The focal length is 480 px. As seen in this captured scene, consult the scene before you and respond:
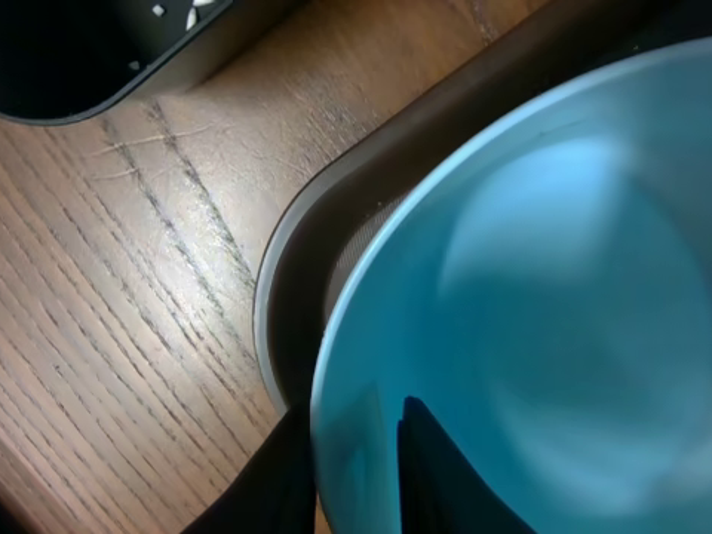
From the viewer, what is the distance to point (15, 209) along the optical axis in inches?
5.06

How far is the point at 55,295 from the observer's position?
0.442ft

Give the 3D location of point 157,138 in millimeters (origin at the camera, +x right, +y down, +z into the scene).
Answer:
(-50, -32, 119)

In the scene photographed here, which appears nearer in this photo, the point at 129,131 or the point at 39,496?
the point at 129,131

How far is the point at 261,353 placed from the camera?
11.4 cm

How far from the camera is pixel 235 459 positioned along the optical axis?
14.3 centimetres

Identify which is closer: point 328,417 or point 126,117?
point 328,417

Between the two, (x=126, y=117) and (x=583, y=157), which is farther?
(x=126, y=117)

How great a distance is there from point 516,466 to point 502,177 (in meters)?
0.07

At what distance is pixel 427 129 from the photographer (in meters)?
0.10

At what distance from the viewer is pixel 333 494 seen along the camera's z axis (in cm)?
8.0

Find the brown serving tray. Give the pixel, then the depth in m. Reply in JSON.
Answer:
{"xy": [300, 254], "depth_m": 0.110}

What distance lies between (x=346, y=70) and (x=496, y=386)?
8.3cm

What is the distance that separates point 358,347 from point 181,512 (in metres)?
0.11

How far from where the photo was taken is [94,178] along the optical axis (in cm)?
12.4

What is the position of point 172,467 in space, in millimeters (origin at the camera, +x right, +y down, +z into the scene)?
(-56, 62, 147)

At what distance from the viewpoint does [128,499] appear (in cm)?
15.2
